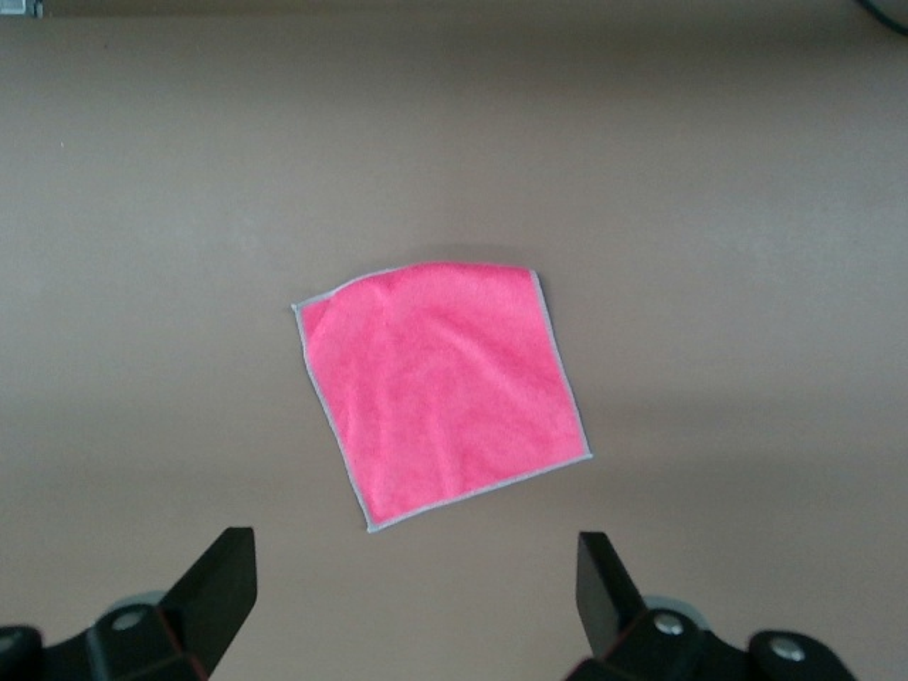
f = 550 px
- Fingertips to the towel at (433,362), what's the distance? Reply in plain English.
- About 370 millimetres straight-line.
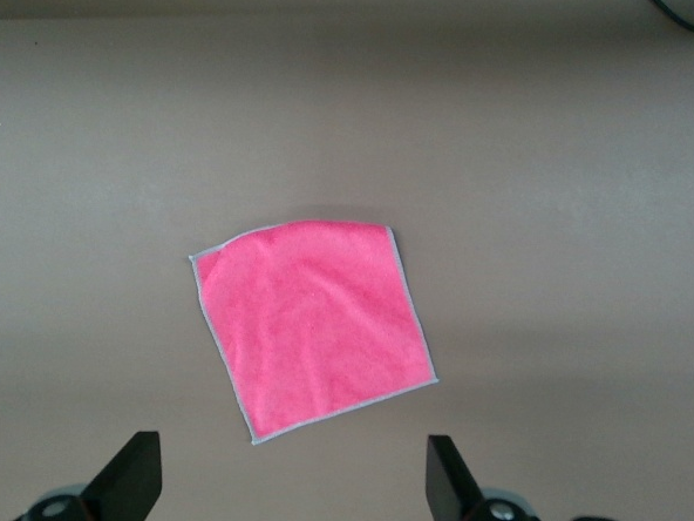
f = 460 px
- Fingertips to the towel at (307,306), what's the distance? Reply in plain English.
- About 367 millimetres straight-line.
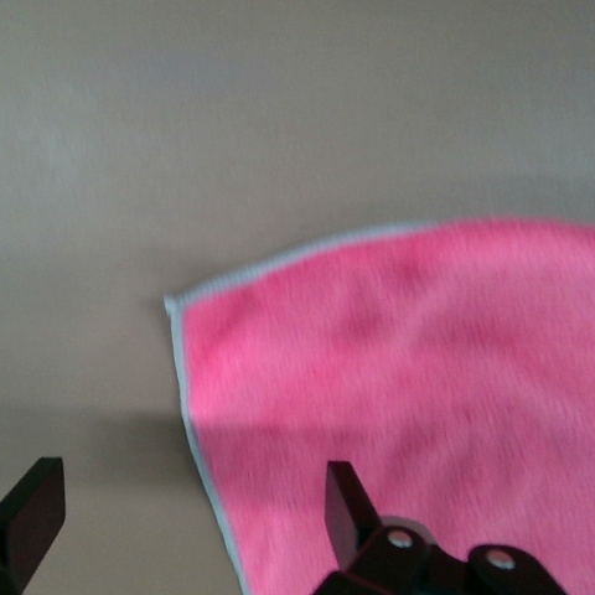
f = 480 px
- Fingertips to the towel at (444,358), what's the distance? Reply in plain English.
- About 111 millimetres straight-line.
